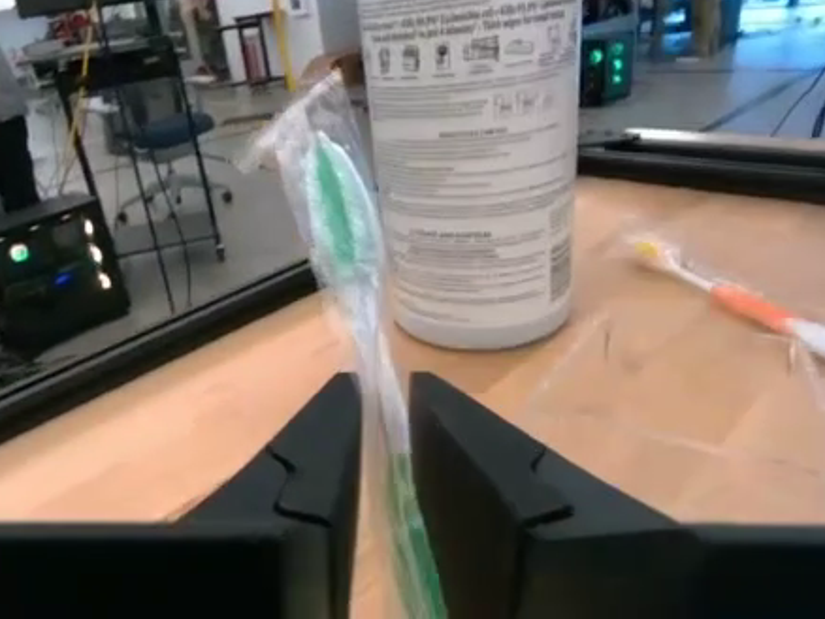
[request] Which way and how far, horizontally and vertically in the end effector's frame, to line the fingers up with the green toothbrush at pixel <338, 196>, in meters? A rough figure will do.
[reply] 0.01 m left, 0.03 m up.
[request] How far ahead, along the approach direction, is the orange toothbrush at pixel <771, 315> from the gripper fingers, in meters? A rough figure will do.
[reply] 0.19 m forward.
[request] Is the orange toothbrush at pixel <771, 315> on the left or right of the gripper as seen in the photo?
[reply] right
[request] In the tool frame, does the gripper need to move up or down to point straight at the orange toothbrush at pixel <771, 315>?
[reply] Down.
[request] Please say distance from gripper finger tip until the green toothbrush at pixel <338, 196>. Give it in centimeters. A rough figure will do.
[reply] 4 cm.
